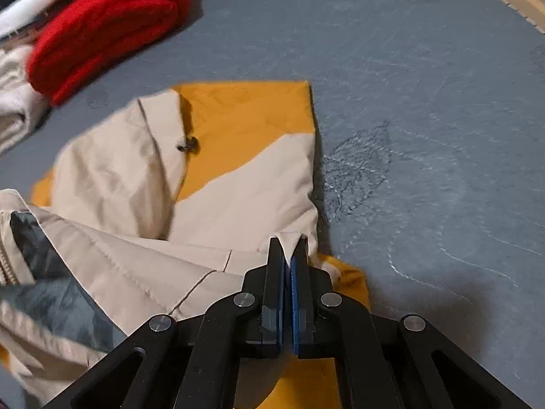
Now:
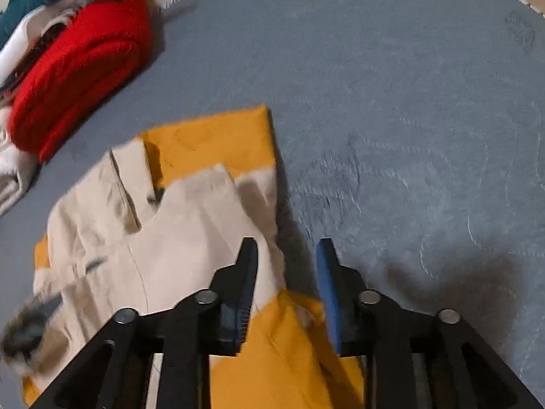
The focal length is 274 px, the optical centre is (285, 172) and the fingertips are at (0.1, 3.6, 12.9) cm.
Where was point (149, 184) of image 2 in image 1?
[181, 132]
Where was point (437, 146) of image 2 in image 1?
[460, 143]
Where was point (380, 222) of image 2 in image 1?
[405, 198]
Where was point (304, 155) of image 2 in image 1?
[340, 130]
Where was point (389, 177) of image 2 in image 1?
[416, 161]
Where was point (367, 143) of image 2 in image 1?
[399, 129]
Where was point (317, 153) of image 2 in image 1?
[352, 130]
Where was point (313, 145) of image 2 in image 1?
[349, 123]
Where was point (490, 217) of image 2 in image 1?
[500, 212]
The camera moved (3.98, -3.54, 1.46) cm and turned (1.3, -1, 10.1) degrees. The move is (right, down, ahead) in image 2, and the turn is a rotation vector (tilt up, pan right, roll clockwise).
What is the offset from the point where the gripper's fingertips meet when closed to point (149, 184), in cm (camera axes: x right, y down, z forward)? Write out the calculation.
In image 1: (181, 132)
Lens distortion: too large to triangulate
Estimated depth ≈ 32.5 cm
Right of the camera ≈ -17.6 cm
Down from the camera ≈ 1.6 cm
Offset = (right, down, depth) - fingertips = (-17.6, 1.6, 32.5) - (0.1, 3.6, 12.9) = (-17.7, -2.0, 19.6) cm
Between the fingers? no
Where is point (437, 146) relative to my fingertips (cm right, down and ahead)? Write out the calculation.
In image 1: (460, 143)
Lens distortion: too large to triangulate
Estimated depth ≈ 24.3 cm
Right of the camera ≈ 15.3 cm
Down from the camera ≈ -2.6 cm
Offset = (right, down, depth) - fingertips = (15.3, -2.6, 24.3) - (0.1, 3.6, 12.9) = (15.2, -6.2, 11.4) cm
Between the fingers? no
